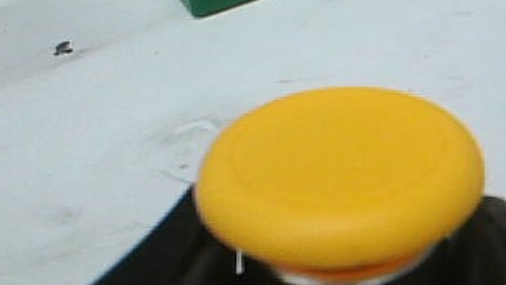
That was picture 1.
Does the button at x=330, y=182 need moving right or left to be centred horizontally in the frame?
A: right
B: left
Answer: B
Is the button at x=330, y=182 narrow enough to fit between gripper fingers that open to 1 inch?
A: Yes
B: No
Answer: B
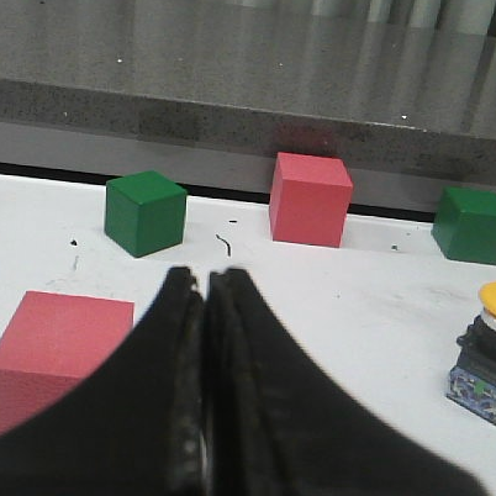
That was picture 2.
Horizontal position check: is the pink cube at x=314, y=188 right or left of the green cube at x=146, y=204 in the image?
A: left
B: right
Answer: B
